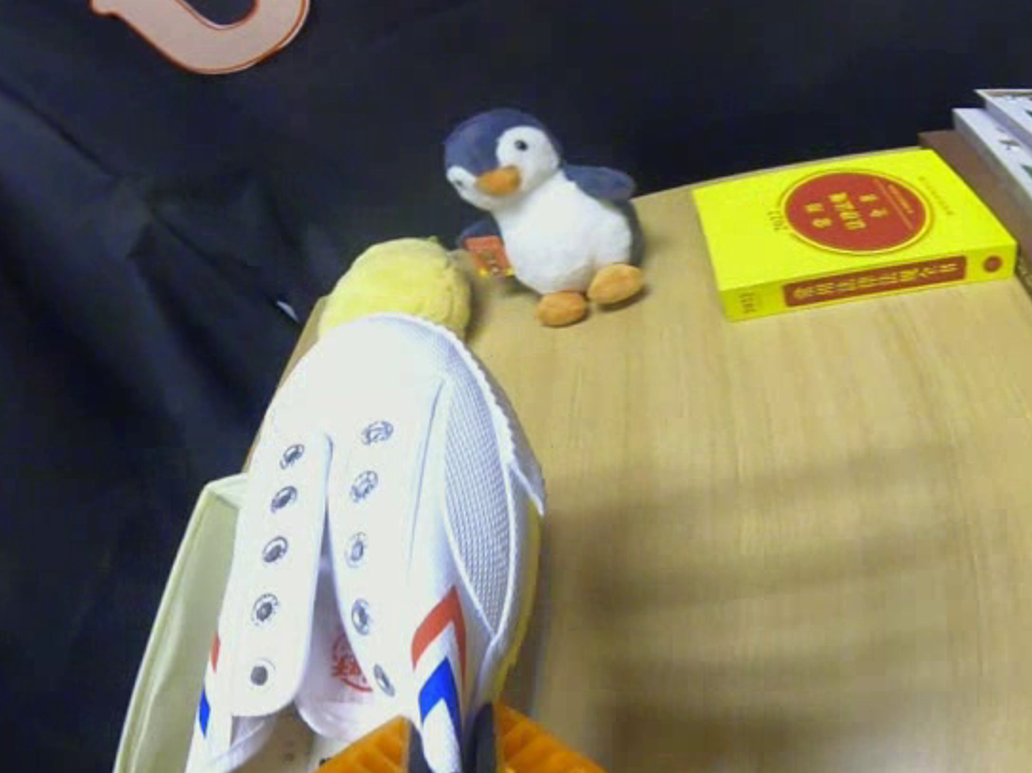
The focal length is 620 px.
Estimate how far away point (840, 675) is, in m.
0.280
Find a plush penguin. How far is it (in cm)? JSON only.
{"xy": [554, 215], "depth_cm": 49.8}
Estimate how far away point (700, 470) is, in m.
0.411
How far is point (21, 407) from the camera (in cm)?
87.9
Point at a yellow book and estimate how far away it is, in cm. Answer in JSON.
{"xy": [852, 230], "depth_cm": 40.0}
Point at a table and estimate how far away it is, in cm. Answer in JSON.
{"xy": [924, 547], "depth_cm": 29.1}
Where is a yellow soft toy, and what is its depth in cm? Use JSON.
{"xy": [396, 282], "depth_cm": 56.6}
